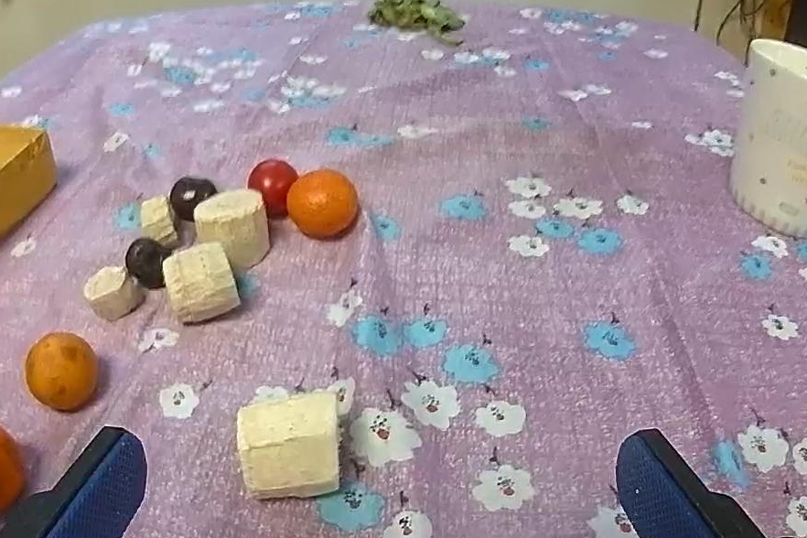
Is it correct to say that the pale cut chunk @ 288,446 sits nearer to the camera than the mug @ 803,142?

Yes.

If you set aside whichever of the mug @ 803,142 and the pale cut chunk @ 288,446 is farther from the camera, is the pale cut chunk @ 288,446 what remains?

Yes.

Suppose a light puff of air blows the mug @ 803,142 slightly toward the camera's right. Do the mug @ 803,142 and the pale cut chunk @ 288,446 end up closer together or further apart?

Further apart.

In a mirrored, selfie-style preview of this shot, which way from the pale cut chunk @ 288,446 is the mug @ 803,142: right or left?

Left.

